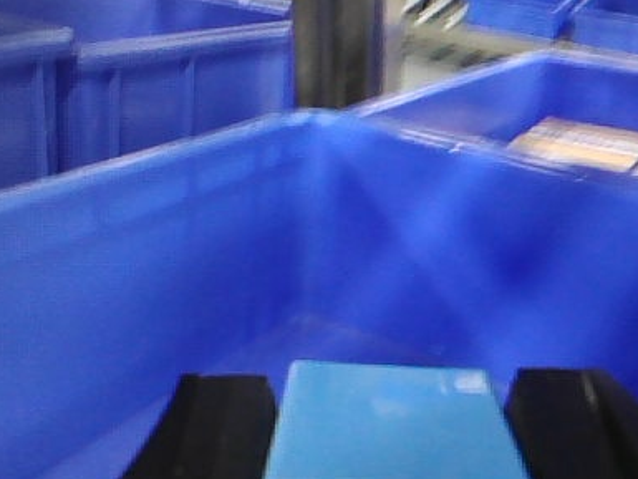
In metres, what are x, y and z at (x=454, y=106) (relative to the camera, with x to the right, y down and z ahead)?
(0.125, -0.122, 0.744)

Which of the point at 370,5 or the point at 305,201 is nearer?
the point at 305,201

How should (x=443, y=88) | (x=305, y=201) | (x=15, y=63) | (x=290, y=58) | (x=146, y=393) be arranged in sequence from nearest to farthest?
(x=146, y=393) → (x=305, y=201) → (x=15, y=63) → (x=443, y=88) → (x=290, y=58)

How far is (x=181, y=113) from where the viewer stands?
774mm

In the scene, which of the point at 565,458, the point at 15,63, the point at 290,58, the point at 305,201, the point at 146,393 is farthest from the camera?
the point at 290,58

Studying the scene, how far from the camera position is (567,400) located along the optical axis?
0.104m

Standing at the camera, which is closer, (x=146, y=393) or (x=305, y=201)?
(x=146, y=393)

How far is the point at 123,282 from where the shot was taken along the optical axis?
448 mm

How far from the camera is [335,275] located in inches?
23.41

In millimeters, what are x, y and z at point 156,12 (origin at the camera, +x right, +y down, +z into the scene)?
(-206, -290, 1062)

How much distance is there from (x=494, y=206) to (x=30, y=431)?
290 mm

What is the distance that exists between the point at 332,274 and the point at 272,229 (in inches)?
2.55

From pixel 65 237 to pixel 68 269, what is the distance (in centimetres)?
1.6

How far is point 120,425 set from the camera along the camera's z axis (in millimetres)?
469

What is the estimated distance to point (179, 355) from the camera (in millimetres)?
501

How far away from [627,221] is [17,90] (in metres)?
0.447

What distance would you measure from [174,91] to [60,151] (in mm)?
131

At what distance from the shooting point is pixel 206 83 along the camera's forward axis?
79.3cm

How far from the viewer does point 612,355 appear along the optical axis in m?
0.490

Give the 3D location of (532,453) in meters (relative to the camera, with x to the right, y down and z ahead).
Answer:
(0.024, 0.025, 0.093)

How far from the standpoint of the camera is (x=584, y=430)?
0.098 metres

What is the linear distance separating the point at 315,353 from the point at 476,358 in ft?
0.362

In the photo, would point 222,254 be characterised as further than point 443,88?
No
